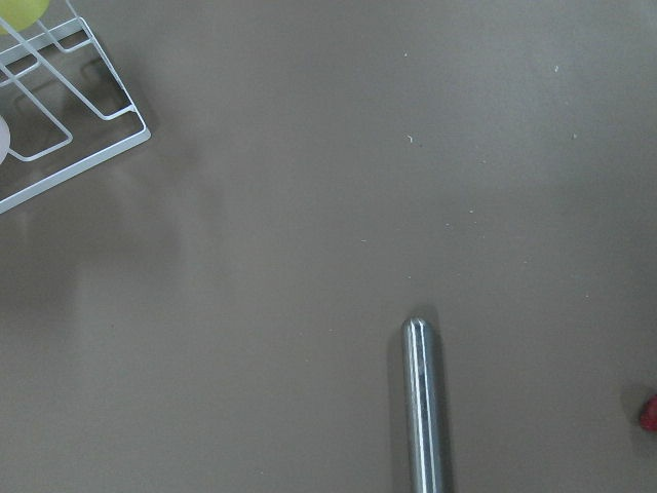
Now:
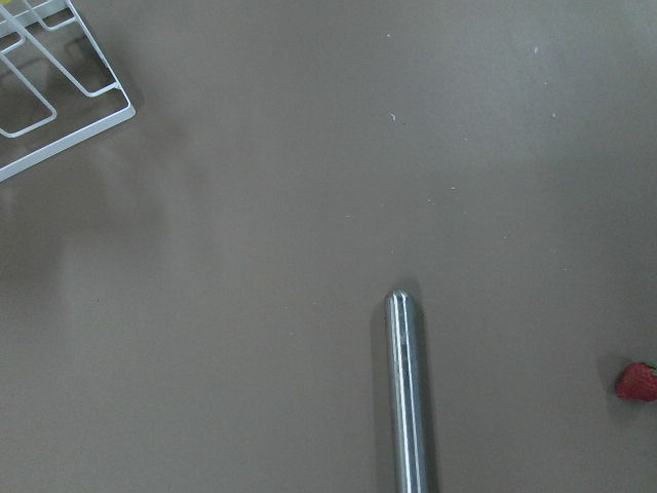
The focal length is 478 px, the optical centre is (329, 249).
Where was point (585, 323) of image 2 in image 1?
[608, 351]
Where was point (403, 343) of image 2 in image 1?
[421, 373]
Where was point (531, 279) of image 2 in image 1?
[551, 306]
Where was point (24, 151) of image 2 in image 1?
[39, 175]
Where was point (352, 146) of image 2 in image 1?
[369, 169]
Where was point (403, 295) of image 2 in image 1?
[421, 323]
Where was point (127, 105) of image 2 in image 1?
[143, 128]
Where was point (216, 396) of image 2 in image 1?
[230, 426]
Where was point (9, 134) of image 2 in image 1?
[25, 158]
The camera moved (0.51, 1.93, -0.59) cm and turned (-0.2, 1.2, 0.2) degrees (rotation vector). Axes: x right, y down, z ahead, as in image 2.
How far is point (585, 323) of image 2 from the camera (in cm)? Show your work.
In image 1: (608, 351)
Lens distortion: small
With the camera's turn undone = (608, 351) rotated by (0.2, -1.2, -0.2) degrees = (595, 347)
Shift in y = 347 - 323 = 24 px
Pixels from centre = 347 - 249 = 98 px
Depth = (focal length * move down - pixels from centre * move ahead) / shift = (478 * 1.93 - 98 * (-0.59)) / 24 = (922.54 - (-57.82)) / 24 = 980.36 / 24 = 40.8 cm
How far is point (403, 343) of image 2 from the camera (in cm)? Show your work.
In image 1: (421, 373)
Lens distortion: small
With the camera's turn undone = (421, 373) rotated by (0.2, -1.2, -0.2) degrees = (411, 370)
Shift in y = 370 - 343 = 27 px
Pixels from centre = 370 - 249 = 121 px
Depth = (focal length * move down - pixels from centre * move ahead) / shift = (478 * 1.93 - 121 * (-0.59)) / 27 = (922.54 - (-71.39)) / 27 = 993.93 / 27 = 36.8 cm
